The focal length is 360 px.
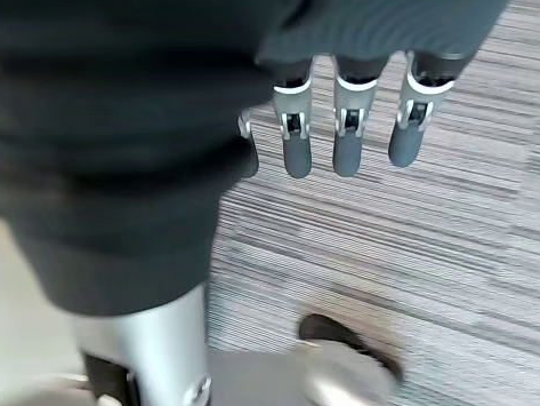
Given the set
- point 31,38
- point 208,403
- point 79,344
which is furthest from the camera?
point 208,403

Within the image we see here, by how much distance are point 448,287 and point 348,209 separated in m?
0.19

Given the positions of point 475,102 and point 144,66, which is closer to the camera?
point 144,66

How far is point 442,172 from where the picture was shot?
572 mm

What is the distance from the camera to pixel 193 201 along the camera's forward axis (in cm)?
6.4

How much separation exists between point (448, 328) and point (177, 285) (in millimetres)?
541

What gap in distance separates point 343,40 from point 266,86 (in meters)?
0.02

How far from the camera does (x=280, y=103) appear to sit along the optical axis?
145mm

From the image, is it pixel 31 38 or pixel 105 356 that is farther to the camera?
pixel 105 356

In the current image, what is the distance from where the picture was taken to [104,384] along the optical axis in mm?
77

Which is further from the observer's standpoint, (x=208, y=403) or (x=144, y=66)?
(x=208, y=403)

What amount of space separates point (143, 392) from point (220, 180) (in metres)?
0.05

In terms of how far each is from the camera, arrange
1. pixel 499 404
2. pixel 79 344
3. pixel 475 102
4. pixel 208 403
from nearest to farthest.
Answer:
pixel 79 344
pixel 208 403
pixel 499 404
pixel 475 102

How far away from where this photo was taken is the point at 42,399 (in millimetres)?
165

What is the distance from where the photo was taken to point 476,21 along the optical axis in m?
0.07

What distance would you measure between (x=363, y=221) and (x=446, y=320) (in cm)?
19.2

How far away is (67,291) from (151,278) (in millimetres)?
14

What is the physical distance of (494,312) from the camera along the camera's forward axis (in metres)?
0.50

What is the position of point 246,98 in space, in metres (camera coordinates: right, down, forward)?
(-0.004, -0.017, 0.062)

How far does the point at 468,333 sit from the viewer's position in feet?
1.63

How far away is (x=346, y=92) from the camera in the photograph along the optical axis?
14.6 centimetres

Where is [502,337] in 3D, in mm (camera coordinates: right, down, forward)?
(333, 192, 488)

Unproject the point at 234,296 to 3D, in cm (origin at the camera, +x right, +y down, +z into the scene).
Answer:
(-5.8, 15.4, 57.8)
